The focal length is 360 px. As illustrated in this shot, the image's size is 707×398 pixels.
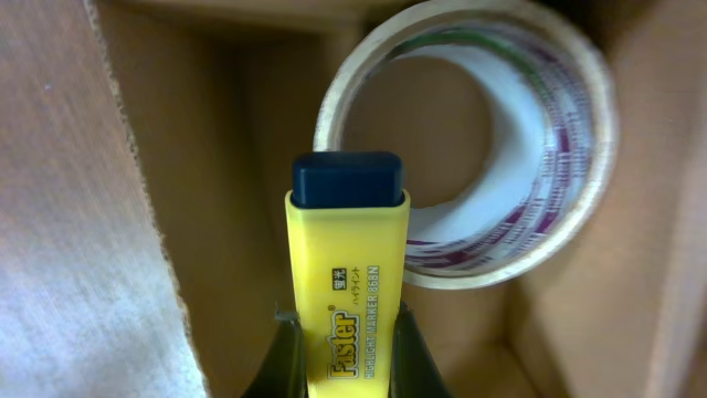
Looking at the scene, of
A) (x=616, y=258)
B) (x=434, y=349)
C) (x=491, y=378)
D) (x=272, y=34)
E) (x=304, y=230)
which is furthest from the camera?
(x=434, y=349)

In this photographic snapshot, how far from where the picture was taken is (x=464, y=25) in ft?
0.354

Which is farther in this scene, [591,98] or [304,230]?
[591,98]

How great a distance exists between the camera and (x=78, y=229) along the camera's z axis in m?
0.199

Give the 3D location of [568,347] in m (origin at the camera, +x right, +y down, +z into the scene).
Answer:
(0.092, 0.063, 0.150)

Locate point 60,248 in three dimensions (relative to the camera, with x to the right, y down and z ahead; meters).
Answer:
(-0.165, 0.029, 0.202)

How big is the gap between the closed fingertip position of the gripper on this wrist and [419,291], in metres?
0.124

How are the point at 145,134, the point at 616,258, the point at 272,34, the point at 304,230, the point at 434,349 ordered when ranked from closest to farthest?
the point at 304,230
the point at 145,134
the point at 616,258
the point at 272,34
the point at 434,349

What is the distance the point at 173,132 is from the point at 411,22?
0.256ft

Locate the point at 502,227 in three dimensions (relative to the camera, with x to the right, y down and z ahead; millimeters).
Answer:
(57, 11, 135)

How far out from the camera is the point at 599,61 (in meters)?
0.103

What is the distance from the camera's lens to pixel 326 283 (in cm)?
7.7

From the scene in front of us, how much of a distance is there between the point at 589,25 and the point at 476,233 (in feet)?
0.257

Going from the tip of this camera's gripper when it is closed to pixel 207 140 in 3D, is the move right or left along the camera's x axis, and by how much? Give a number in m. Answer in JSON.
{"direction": "left", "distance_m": 0.053}

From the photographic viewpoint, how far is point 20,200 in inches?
7.61

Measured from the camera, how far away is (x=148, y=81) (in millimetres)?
101

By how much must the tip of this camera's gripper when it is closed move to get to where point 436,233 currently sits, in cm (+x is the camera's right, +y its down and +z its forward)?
(3.8, -1.9, 6.0)

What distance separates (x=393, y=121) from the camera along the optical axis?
7.04 inches

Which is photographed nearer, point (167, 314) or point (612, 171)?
point (612, 171)

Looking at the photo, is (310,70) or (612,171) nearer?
(612,171)

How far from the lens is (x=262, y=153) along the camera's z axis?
0.594 feet

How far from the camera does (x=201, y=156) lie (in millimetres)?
127

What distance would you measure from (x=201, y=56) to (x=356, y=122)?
74 millimetres

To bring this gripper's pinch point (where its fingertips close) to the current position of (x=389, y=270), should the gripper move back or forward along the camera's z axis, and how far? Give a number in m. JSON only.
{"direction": "back", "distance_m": 0.018}

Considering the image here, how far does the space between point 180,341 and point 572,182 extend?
0.227 meters

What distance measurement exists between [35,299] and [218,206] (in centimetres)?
16.9

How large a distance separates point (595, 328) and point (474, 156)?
9.1cm
